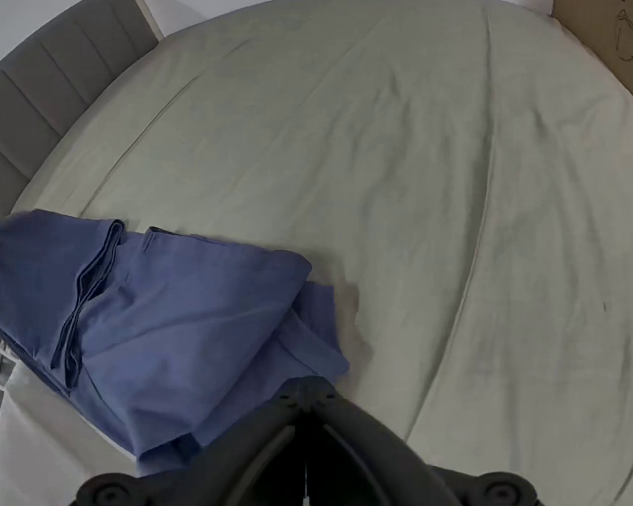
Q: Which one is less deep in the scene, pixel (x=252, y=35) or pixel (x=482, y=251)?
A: pixel (x=482, y=251)
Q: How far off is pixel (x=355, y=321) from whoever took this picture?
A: 18.3 cm
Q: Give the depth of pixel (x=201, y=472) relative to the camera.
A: 4.7 cm
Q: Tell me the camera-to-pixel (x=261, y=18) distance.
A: 59.4 cm
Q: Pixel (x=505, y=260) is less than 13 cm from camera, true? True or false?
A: false
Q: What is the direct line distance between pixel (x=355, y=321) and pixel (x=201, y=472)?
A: 14.5 cm
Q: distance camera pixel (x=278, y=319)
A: 17.7 cm
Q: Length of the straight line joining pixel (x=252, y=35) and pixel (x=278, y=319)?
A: 64.9 cm
